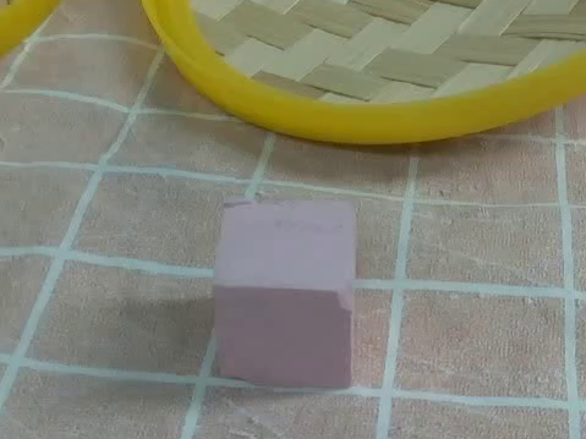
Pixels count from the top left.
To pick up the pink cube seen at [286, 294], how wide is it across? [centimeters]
3
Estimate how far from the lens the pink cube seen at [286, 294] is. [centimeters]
26
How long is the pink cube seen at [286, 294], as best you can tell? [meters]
0.05
